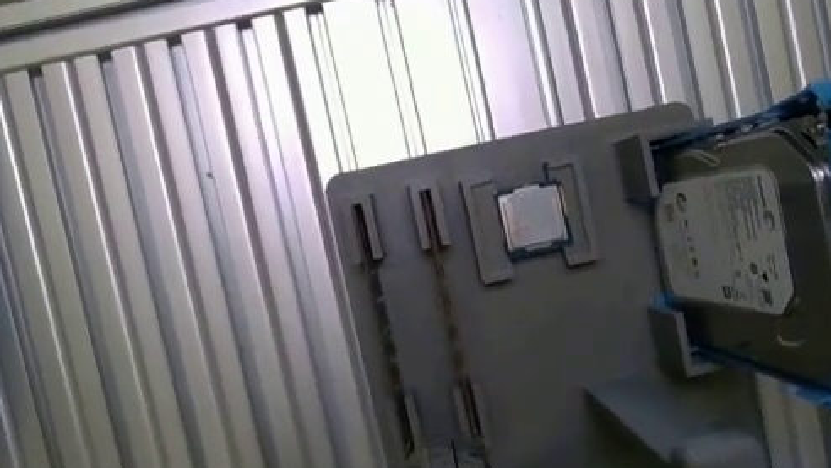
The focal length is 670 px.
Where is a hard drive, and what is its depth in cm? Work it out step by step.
Location: (772, 242)
Endpoints: (765, 112), (793, 381)
Span in the image = √((793 - 765)² + (381 - 112)²) = 270 px
Real span ≈ 10.7 cm
Depth = focal length · real span / span in the image = 670 · 10.7 / 270 = 26.6 cm
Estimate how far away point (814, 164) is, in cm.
22.4
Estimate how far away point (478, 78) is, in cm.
36.9
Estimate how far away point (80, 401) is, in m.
0.375
